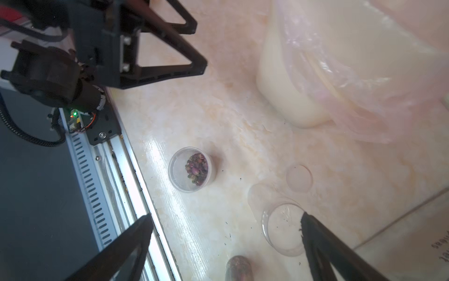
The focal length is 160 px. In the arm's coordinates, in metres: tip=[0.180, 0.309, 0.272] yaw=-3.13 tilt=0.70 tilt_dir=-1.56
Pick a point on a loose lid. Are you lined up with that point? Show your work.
Loose lid: pixel (299, 179)
Spot straight below the gripper: (226, 190)
Offset right in the picture ≈ 0.163 m
Offset up in the picture ≈ 0.023 m
Picture right, in the arm's axes = (cos(yaw), sin(yaw)) = (cos(-3.13), sin(-3.13)) = (-1.000, -0.012)
Picture up, in the arm's axes = (-sin(yaw), cos(yaw)) = (0.012, -1.000)
Move = offset right × picture right + offset up × picture up = 0.163 × (-1.000, -0.012) + 0.023 × (0.012, -1.000) = (-0.163, -0.025) m
New position = tip + move = (0.180, 0.309) + (-0.163, -0.025) = (0.017, 0.284) m
Distance to move = √((-0.163)² + (-0.025)²) = 0.165 m
Lined up (within 0.02 m)? 0.165 ≥ 0.02, so no
